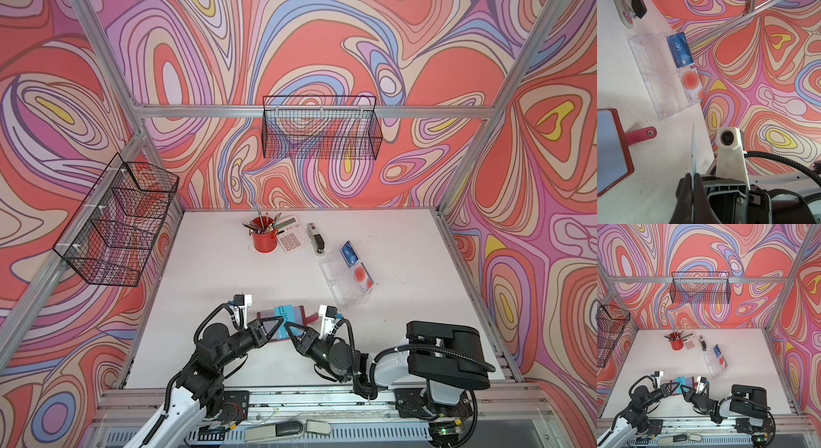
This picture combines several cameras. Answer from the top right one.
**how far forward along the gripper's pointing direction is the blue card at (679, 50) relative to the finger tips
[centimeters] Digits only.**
33.7

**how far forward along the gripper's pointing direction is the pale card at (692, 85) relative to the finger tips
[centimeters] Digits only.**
30.6

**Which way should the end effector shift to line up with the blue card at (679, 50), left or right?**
left

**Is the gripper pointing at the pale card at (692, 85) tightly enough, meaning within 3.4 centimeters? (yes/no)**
yes

